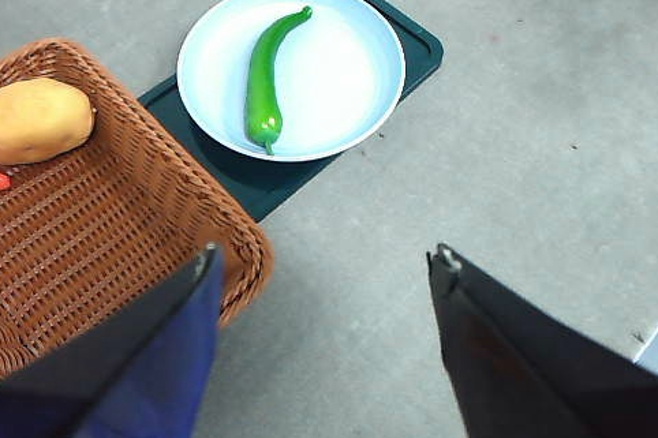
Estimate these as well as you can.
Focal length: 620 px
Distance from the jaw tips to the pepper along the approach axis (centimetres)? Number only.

41.8

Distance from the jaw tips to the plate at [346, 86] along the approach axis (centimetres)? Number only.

43.8

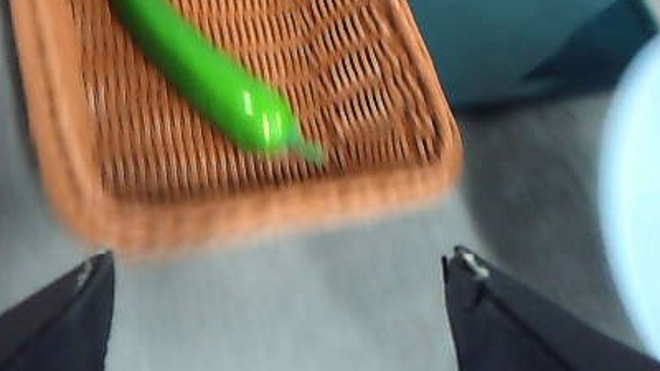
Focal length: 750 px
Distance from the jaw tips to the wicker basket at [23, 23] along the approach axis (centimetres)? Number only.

19.1

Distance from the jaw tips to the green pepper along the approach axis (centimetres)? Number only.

23.2

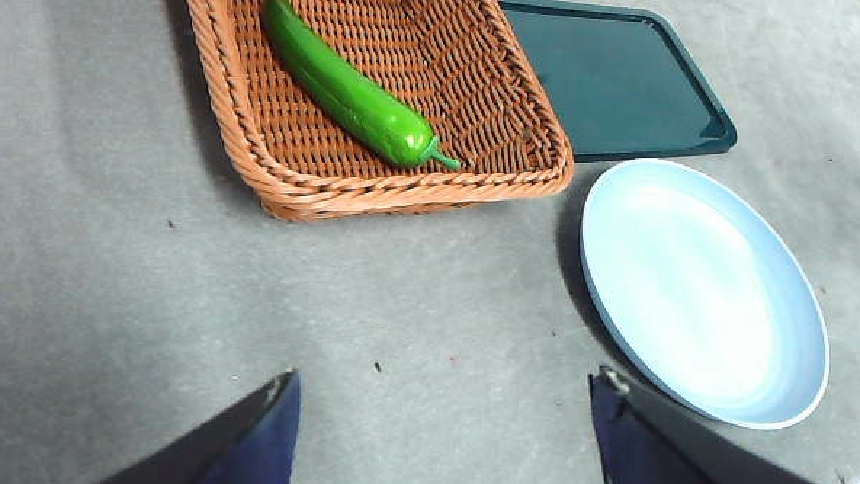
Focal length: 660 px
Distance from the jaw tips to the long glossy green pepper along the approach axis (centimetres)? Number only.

26.3

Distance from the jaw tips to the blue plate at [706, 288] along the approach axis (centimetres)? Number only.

32.0

